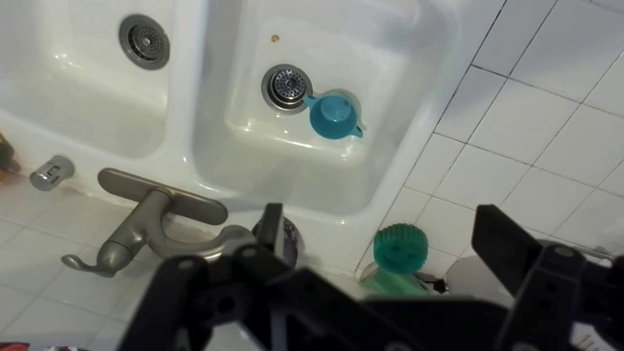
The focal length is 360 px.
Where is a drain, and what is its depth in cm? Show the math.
Pixel: (286, 88)
Edges: (275, 109), (297, 67)
Size in pixels = sqrt((297 - 275)^2 + (109 - 67)^2) = 47 px
Actual size: about 10.4 cm
Depth = focal length * actual size / size in pixels = 360 * 10.4 / 47 = 79.7 cm
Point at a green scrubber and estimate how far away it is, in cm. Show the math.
Pixel: (400, 249)
Edges: (373, 248), (427, 248)
Size in pixels = 427 - 373 = 54 px
Actual size: about 9.6 cm
Depth = focal length * actual size / size in pixels = 360 * 9.6 / 54 = 64.0 cm
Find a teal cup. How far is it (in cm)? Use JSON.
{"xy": [334, 120], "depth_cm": 76.2}
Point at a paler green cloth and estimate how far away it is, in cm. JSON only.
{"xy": [394, 283], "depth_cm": 71.2}
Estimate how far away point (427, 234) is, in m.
0.666
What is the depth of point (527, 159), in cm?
55.8
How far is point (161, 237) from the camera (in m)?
0.571
